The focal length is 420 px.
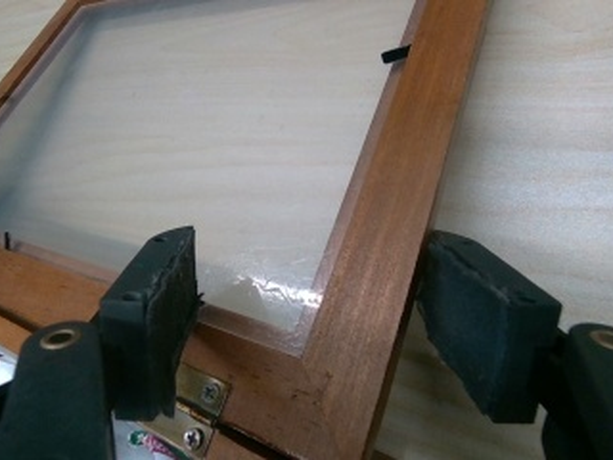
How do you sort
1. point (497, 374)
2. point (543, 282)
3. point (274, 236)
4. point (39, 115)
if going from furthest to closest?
point (39, 115) → point (274, 236) → point (543, 282) → point (497, 374)

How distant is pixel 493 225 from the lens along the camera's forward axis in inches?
5.07

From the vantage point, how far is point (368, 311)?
0.291ft

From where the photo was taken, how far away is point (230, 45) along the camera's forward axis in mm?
203

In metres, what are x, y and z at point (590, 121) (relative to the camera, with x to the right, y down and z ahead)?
(0.083, -0.032, 0.128)

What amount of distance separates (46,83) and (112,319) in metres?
0.273

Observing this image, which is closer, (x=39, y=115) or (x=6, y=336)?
(x=6, y=336)

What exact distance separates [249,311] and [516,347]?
0.098 metres

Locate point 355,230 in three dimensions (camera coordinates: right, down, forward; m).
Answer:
(0.011, 0.000, 0.099)

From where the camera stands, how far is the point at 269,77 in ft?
0.606

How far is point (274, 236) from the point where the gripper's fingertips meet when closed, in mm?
45

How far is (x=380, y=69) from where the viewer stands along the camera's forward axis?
0.163 meters

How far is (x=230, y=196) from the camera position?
6.73 inches

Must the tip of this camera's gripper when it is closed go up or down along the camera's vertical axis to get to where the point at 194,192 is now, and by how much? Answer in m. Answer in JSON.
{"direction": "up", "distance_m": 0.023}

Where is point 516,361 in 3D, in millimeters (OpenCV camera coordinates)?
(33, 21, 69)

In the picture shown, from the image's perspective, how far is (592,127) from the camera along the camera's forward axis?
0.127 meters

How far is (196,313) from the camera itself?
0.087 m

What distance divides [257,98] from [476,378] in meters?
0.146

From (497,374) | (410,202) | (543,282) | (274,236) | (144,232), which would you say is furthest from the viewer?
(144,232)

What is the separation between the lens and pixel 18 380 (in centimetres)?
5.2

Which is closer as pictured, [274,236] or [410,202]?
[410,202]

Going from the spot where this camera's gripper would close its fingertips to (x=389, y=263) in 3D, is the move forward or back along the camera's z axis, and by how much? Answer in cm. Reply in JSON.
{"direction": "back", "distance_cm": 2.2}

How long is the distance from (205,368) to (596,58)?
14.4cm

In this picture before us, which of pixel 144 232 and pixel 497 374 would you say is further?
pixel 144 232

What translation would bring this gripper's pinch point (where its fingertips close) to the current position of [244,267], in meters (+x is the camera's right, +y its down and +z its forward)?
(-0.024, 0.008, 0.044)

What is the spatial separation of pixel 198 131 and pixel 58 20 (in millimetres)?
143

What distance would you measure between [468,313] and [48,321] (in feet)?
0.326
